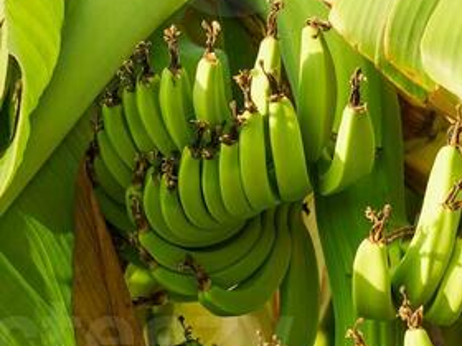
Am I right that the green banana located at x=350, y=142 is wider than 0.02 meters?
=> yes
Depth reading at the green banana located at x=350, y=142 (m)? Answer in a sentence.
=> The camera is separated from the green banana located at x=350, y=142 by 1.93 meters.
